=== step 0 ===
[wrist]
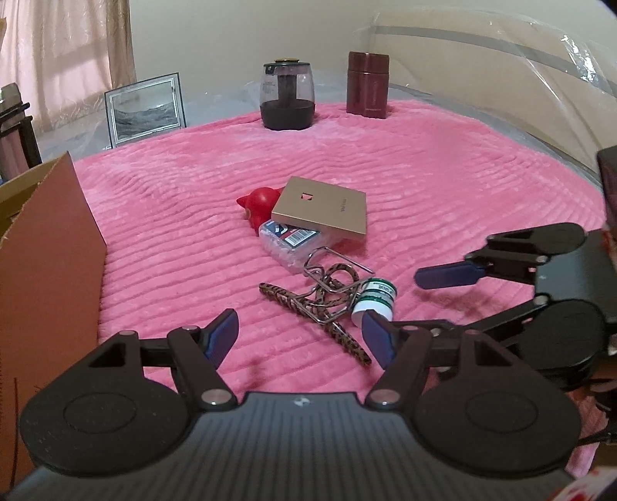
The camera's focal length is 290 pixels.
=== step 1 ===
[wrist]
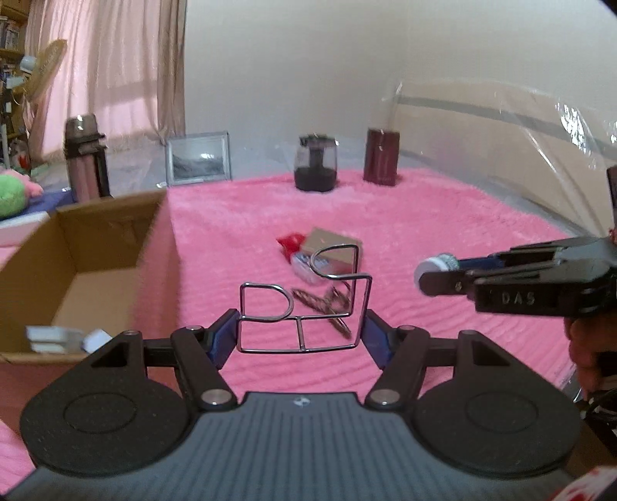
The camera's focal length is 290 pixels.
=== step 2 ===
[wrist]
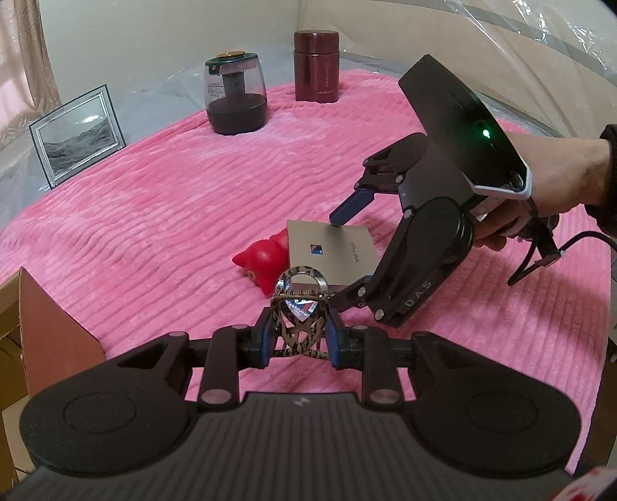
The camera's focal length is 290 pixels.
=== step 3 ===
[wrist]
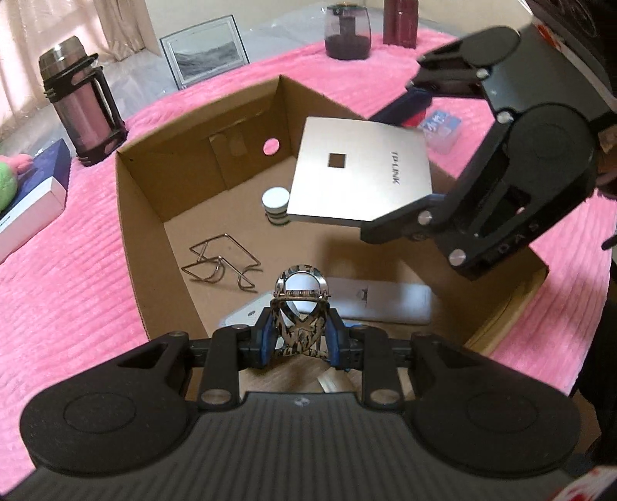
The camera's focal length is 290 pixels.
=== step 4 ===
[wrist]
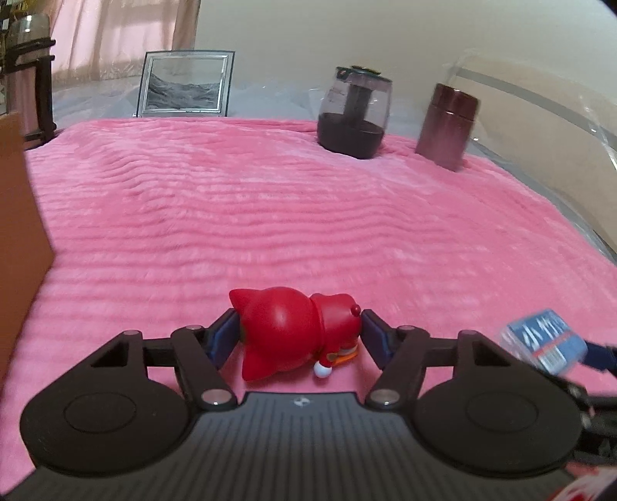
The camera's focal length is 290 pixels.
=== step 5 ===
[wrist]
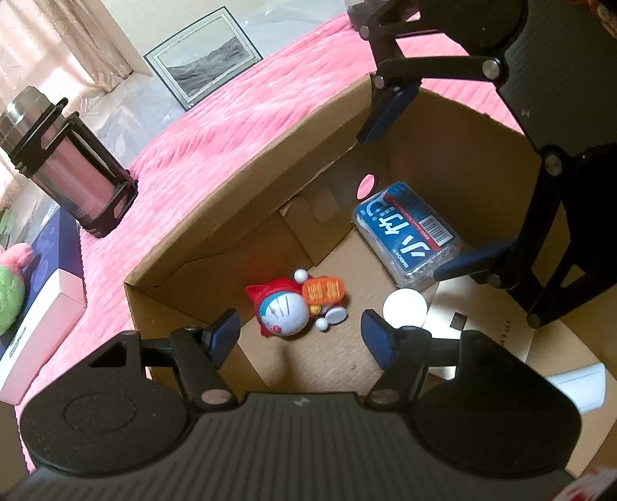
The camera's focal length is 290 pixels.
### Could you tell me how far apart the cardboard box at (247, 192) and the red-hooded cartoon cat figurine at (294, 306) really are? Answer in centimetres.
8.7 cm

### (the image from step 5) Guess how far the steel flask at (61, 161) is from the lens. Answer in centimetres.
30.4 cm

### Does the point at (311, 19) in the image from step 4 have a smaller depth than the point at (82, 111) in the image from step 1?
yes

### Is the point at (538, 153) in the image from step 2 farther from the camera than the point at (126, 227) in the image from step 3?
no

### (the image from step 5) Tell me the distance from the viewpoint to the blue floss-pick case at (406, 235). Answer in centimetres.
20.1 cm

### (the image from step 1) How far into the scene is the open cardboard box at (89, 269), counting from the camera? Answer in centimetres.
40.8 cm

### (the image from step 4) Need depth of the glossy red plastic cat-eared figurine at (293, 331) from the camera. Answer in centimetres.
12.6 cm

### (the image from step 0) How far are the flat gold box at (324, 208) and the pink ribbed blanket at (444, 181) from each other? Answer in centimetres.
24.5 cm

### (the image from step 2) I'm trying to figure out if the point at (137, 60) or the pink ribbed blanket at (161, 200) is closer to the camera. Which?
the pink ribbed blanket at (161, 200)

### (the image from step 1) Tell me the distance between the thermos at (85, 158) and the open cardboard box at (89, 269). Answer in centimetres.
37.6 cm

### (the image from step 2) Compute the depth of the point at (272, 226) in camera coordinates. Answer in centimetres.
33.5 cm

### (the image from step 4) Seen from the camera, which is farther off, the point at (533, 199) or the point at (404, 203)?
the point at (533, 199)

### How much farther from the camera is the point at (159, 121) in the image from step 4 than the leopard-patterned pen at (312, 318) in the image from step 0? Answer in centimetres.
24.6 cm

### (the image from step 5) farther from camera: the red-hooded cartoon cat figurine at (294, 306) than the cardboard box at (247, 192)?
yes

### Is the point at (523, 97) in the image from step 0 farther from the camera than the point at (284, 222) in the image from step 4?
yes

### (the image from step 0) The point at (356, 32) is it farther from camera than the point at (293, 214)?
yes

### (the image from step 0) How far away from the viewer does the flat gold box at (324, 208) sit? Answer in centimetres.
28.0 cm

